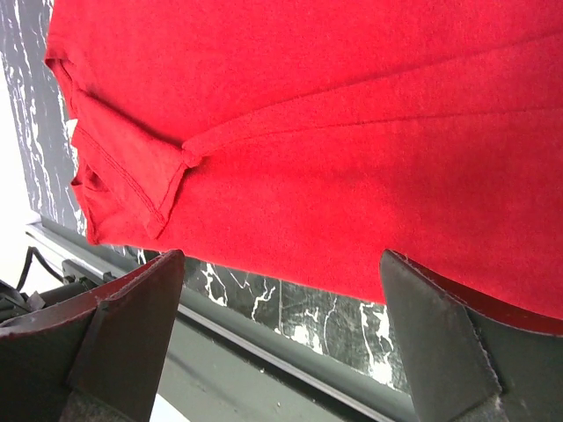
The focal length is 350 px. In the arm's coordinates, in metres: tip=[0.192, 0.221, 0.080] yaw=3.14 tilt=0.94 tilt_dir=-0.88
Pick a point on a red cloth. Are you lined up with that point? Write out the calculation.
Red cloth: pixel (284, 140)
Where the gripper would land if lowered vertically: (354, 231)
Offset right in the picture ≈ -0.048 m
Offset up in the picture ≈ 0.051 m
Picture right, in the arm's axes = (cos(yaw), sin(yaw)) = (cos(3.14), sin(3.14)) = (-1.000, 0.002)
Picture up, in the arm's axes = (-sin(yaw), cos(yaw)) = (-0.002, -1.000)
Move = offset right · picture right + offset up · picture up = -0.048 · (-1.000, 0.002) + 0.051 · (-0.002, -1.000) = (0.048, -0.051) m
New position = tip + move = (0.192, 0.221) + (0.048, -0.051) = (0.240, 0.170) m
Distance to move = √(0.048² + (-0.051)²) = 0.070 m
Lined up (within 0.02 m)? 0.070 ≥ 0.02, so no
